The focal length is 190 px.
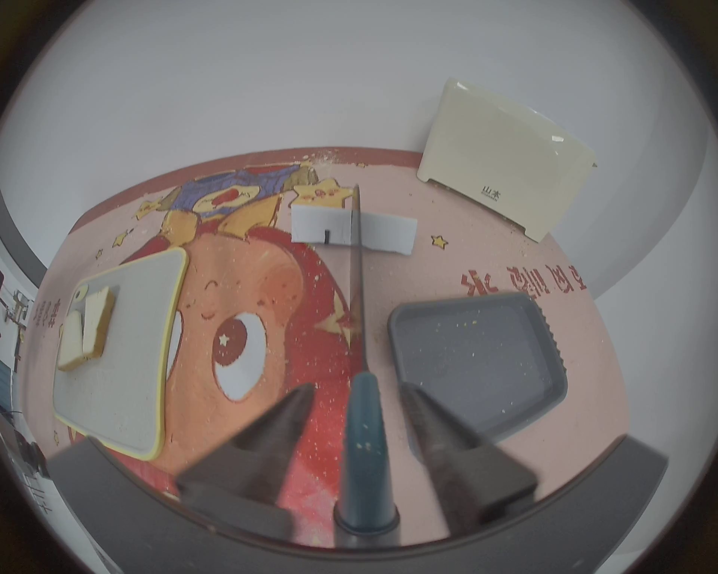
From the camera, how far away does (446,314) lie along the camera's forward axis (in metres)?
0.147

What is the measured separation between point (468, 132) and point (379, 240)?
20.7 cm

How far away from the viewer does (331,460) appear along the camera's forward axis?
0.298 feet

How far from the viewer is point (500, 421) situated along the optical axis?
10.3 centimetres

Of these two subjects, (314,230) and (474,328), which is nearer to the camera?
(474,328)

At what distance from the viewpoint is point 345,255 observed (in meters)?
0.179

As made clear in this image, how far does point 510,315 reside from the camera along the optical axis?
154 mm

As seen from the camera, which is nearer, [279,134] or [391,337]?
[391,337]

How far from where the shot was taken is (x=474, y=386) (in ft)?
0.391

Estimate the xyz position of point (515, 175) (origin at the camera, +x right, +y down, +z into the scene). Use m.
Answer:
(0.210, -0.149, 0.193)

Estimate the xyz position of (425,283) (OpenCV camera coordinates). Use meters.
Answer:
(0.060, -0.003, 0.170)

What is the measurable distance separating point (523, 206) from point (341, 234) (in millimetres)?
262

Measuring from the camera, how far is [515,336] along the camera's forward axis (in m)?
0.143

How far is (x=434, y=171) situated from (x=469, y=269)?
174 mm

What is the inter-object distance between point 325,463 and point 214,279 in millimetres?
167

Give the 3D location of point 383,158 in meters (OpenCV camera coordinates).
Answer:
(0.045, -0.239, 0.318)

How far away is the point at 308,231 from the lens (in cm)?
17.0

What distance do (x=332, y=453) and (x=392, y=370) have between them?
0.066m

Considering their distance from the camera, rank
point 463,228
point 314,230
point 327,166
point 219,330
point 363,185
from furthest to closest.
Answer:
point 327,166 → point 363,185 → point 463,228 → point 314,230 → point 219,330

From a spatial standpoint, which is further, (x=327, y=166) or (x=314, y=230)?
(x=327, y=166)

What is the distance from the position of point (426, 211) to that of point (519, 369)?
204 millimetres

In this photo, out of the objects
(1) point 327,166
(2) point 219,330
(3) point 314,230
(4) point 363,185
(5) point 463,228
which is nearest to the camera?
(2) point 219,330

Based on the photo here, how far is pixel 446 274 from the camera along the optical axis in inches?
7.02
